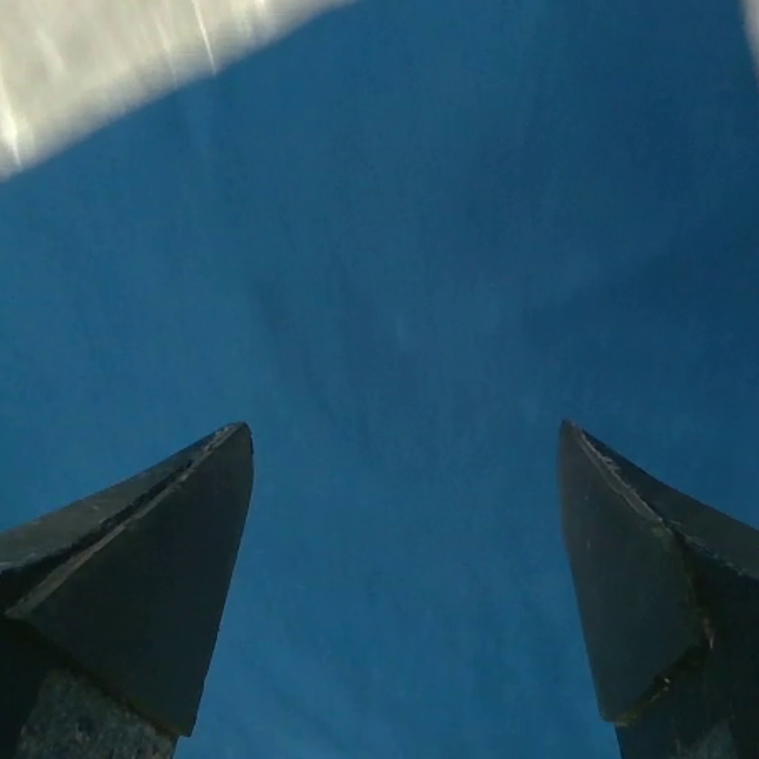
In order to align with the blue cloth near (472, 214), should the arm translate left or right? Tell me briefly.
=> Right.
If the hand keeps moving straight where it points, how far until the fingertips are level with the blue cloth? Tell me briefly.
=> Roughly 11.8 cm.
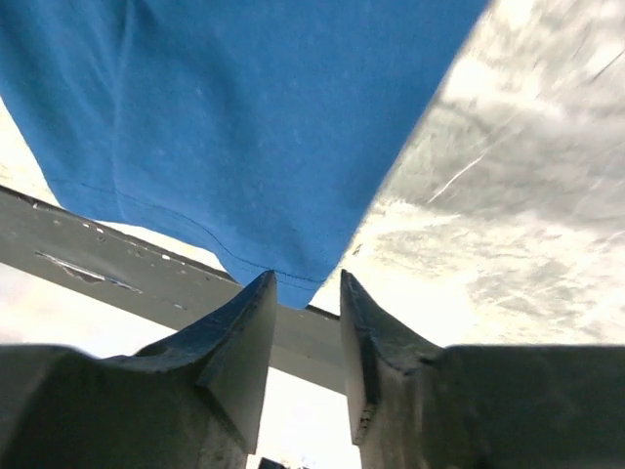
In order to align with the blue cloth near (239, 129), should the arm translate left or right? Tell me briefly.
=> Left.
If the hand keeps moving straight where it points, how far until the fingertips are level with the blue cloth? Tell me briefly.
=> Roughly 5.8 cm.
